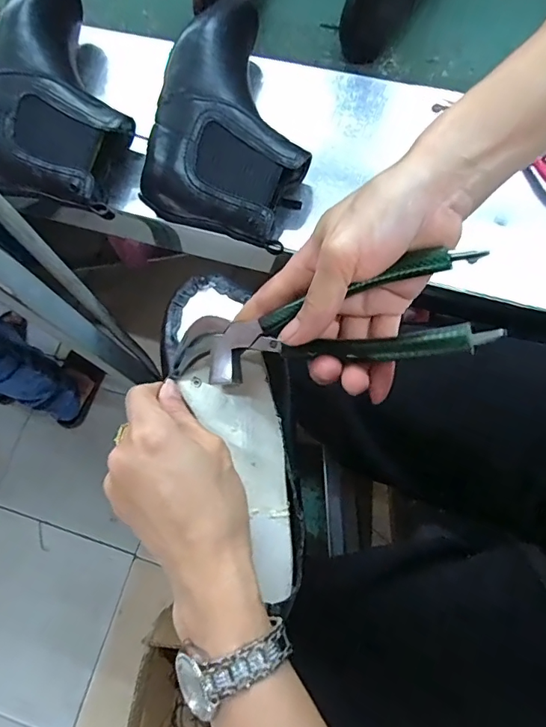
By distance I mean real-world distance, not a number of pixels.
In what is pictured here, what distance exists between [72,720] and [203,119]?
4.164 feet

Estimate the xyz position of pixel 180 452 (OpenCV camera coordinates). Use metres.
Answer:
(-0.048, 0.046, 0.246)

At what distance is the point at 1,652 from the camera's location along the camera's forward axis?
1108 mm

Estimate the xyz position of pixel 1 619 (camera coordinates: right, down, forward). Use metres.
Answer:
(-0.648, 0.608, 1.127)

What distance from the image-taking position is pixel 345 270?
237 millimetres

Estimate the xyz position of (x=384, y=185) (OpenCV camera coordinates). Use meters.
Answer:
(0.056, -0.090, 0.234)

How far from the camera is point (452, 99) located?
0.50 m

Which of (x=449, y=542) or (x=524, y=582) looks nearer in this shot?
(x=524, y=582)

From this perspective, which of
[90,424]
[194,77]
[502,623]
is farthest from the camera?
[90,424]

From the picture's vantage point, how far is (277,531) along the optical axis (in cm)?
28.8

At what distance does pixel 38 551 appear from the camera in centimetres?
115.6

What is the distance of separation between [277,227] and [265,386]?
228 millimetres

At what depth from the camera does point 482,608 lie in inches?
15.88

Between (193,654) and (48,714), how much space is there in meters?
1.19

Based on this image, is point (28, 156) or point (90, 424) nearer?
point (28, 156)

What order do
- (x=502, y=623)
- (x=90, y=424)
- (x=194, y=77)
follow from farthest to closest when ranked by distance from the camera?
(x=90, y=424) > (x=194, y=77) > (x=502, y=623)

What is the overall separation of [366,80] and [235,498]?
0.48m

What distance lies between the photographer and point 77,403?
1142mm

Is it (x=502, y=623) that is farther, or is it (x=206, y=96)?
(x=206, y=96)

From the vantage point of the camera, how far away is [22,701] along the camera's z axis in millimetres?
1087

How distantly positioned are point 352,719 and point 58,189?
540 mm

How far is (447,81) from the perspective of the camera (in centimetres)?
55.3

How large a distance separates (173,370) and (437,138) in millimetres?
208
